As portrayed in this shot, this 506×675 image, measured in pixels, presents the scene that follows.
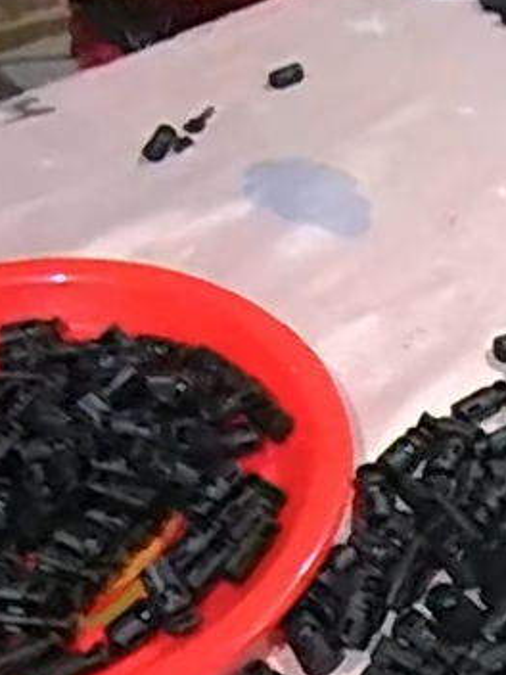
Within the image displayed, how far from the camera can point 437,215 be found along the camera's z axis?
23.07 inches

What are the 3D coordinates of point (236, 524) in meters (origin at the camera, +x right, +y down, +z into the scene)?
(-0.006, 0.069, 0.419)

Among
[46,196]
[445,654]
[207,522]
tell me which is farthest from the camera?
[46,196]

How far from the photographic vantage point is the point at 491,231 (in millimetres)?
580

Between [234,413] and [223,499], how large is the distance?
0.045 meters

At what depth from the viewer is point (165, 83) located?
0.699 metres

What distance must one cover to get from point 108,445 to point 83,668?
0.086m

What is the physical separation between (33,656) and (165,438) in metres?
0.097

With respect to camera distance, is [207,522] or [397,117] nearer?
[207,522]

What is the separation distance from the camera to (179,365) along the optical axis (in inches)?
19.06

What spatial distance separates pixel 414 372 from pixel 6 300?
0.187 m

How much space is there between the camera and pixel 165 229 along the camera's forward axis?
0.606 m

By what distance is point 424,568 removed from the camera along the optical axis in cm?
39.6

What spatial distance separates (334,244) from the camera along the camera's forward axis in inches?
22.62

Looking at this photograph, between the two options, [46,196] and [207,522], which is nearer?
[207,522]

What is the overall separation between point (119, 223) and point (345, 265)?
0.131m

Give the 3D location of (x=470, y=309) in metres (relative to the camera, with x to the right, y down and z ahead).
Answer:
(0.103, -0.013, 0.533)

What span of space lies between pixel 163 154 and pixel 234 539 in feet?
1.036

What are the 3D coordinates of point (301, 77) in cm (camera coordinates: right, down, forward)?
(3.1, -16.0, 71.8)

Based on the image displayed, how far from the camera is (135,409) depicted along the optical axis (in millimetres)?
454

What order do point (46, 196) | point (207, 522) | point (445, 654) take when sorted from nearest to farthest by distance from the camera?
1. point (445, 654)
2. point (207, 522)
3. point (46, 196)

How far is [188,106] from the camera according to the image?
2.266 ft
